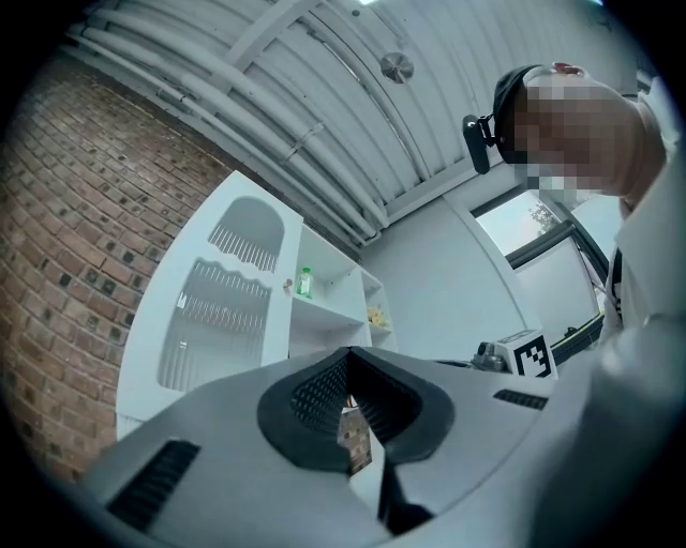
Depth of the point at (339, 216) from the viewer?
1.37 metres
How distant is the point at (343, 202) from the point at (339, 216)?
0.18 metres
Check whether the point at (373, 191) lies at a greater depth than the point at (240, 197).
Yes
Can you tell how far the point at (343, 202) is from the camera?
1.21 metres
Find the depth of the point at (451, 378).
0.06 metres
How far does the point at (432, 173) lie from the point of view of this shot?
1.40 metres
